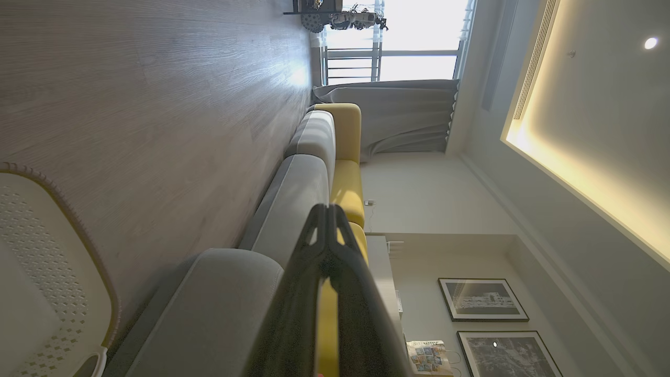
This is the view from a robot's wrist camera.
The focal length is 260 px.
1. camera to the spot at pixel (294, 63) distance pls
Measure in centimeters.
243.4 cm
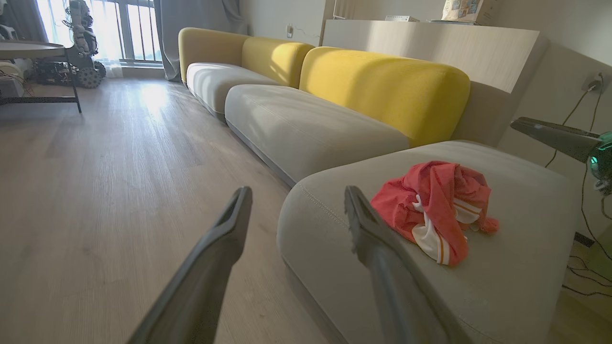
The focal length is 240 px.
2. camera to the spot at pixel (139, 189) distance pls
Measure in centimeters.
101.0 cm
